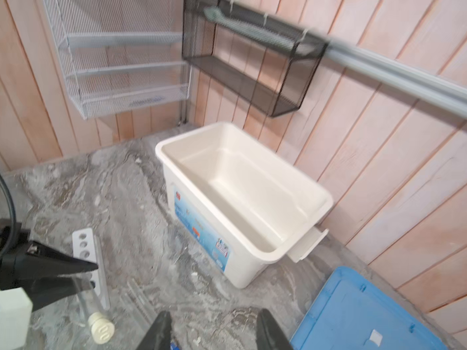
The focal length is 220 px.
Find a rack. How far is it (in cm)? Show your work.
Pixel: (287, 101)
Opposite edges: (183, 26), (309, 83)
Span in pixels = √((309 - 183)² + (83 - 26)²) = 138 px
True span ≈ 34.3 cm
Distance = focal length × true span / span in pixels = 220 × 34.3 / 138 = 54.7 cm
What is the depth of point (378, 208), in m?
0.508
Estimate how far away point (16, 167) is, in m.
0.647
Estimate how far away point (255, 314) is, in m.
0.444
